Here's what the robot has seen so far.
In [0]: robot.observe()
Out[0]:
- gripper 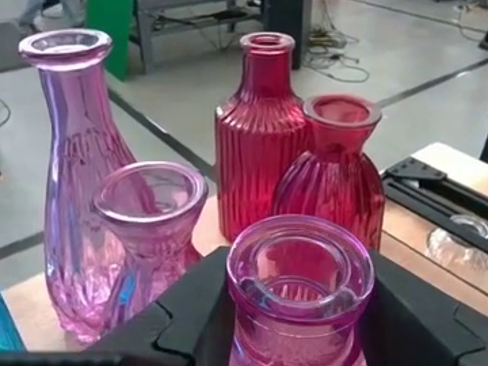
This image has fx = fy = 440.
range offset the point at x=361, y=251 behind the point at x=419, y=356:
3 centimeters
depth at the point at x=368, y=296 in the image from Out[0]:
9 centimeters
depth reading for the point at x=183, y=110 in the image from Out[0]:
280 centimeters
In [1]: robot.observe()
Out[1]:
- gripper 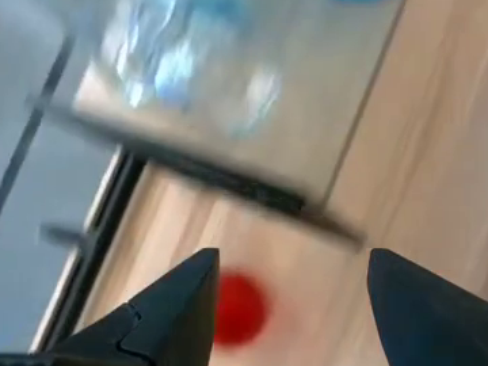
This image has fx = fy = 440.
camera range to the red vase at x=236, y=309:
37 centimeters
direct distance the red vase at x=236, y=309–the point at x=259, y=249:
6 centimeters
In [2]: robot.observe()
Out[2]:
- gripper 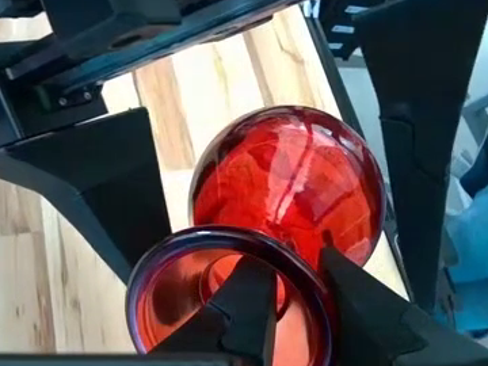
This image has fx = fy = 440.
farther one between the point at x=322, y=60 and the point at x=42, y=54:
the point at x=322, y=60
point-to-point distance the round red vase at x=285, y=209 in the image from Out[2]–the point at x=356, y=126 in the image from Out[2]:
41 centimeters
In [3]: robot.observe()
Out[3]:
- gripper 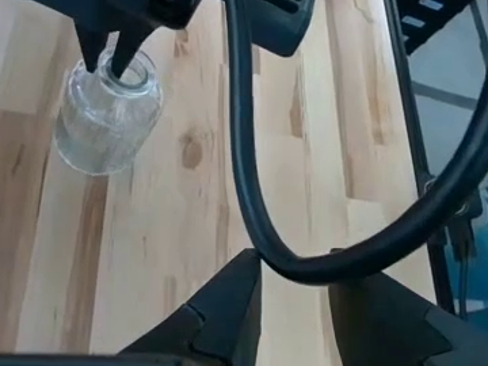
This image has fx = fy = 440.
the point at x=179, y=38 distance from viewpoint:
42 centimeters
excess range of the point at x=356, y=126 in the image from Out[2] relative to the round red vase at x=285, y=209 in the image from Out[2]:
39 centimeters
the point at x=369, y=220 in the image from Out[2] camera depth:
13 centimeters
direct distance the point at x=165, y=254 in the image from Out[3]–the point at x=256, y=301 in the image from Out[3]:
26 centimeters
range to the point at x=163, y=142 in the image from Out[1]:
27 centimeters
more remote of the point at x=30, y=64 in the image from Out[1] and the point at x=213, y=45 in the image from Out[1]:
the point at x=30, y=64 in the image from Out[1]
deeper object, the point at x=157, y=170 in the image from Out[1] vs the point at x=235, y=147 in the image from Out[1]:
the point at x=157, y=170 in the image from Out[1]
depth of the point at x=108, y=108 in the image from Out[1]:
30 centimeters
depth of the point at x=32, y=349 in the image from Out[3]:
28 centimeters
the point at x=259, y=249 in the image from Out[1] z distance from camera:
39 centimeters
